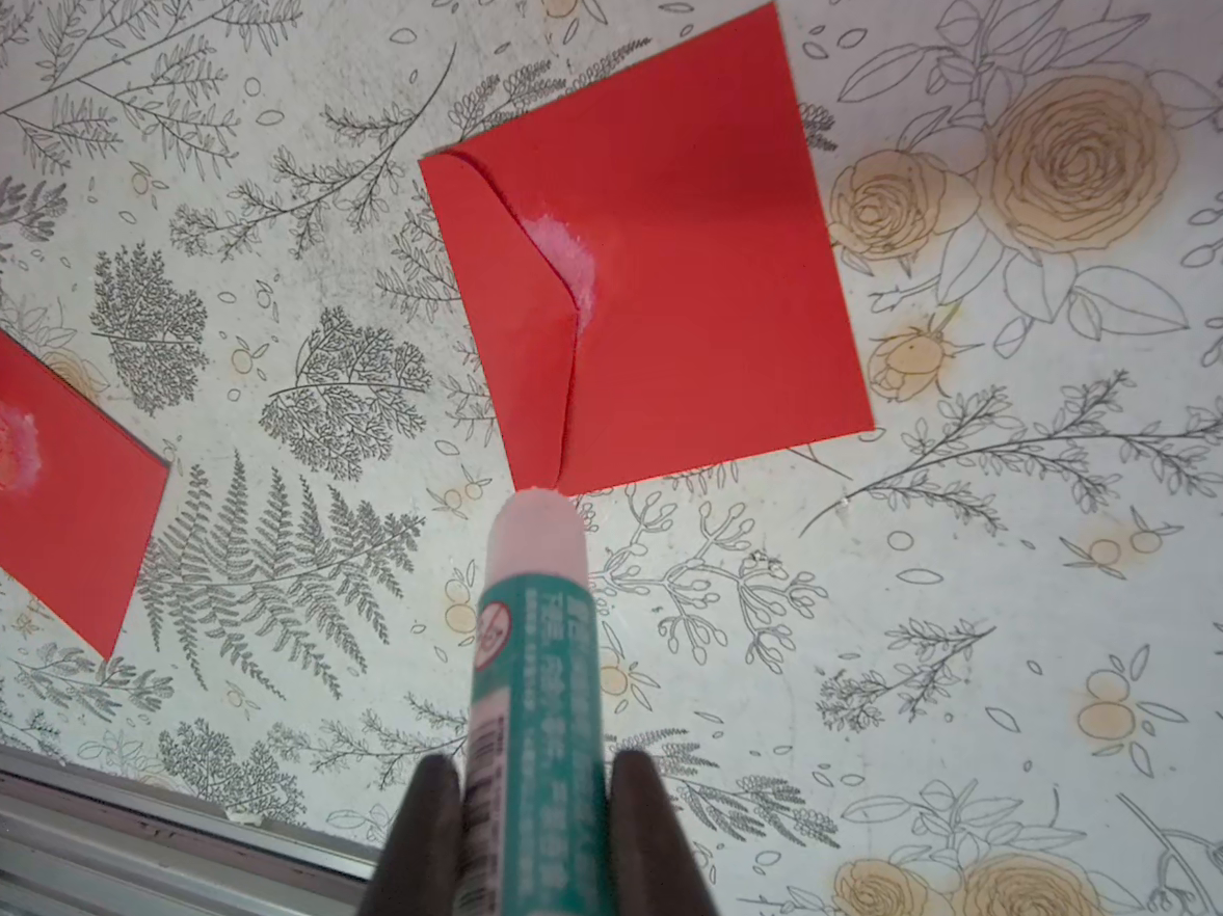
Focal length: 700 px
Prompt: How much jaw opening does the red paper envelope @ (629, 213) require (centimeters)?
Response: 10.3 cm

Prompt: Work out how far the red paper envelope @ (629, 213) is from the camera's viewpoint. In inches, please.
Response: 7.7 in

